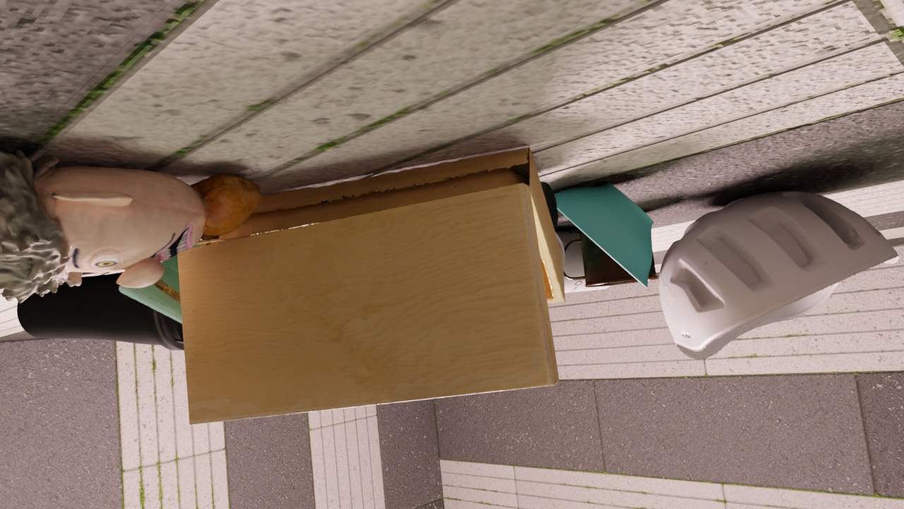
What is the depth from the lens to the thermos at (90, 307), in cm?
78.3
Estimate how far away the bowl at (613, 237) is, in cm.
57.3
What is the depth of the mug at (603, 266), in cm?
78.0
